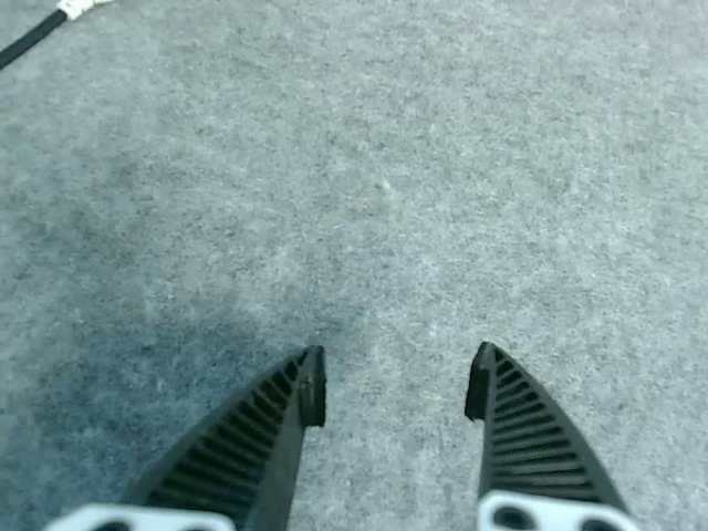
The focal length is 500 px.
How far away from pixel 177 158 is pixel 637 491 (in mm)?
211

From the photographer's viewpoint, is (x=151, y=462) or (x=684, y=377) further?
(x=684, y=377)

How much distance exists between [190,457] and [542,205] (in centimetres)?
18.3

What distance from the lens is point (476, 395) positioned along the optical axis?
4.69 inches

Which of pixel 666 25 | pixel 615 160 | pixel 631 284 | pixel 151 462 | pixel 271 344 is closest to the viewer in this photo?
pixel 151 462

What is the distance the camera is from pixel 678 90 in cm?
27.1

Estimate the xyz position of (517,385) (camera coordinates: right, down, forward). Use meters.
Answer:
(0.033, 0.026, 0.108)

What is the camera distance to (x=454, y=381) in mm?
178

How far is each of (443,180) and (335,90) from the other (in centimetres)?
6.8

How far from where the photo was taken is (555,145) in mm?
240

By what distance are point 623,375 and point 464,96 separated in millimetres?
146

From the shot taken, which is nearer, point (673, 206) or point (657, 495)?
point (657, 495)

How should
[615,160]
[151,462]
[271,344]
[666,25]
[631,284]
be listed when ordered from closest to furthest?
[151,462]
[271,344]
[631,284]
[615,160]
[666,25]

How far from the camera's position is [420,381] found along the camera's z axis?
177mm

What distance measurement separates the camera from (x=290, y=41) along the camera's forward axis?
0.804 feet

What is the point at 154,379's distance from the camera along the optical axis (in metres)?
0.17

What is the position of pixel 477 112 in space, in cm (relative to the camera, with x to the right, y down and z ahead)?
(5.4, -7.5, 24.3)

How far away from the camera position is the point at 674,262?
21.7 centimetres

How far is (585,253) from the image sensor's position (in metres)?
0.21

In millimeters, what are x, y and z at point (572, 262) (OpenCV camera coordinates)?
(86, -1, 210)

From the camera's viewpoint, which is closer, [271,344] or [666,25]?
[271,344]

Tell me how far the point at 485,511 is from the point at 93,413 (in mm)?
133

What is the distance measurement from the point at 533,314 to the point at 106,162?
17.9cm
